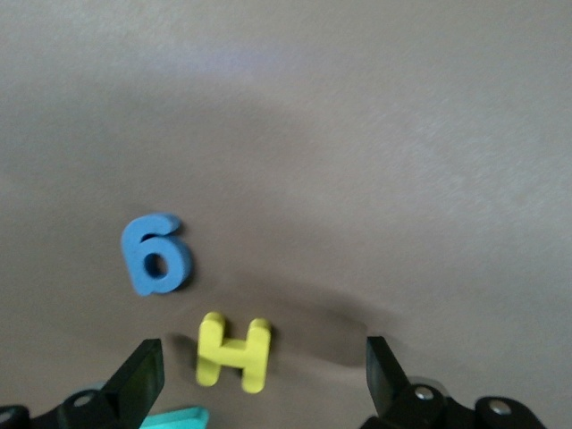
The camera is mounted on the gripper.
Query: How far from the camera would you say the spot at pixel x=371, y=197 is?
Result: about 140 millimetres
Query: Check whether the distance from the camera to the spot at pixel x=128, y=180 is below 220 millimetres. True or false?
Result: true
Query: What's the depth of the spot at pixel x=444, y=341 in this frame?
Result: about 151 millimetres
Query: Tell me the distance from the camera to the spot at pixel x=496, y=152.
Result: about 134 millimetres
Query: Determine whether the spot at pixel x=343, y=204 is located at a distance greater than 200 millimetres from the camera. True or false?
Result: false
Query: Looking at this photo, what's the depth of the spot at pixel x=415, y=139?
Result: about 135 millimetres
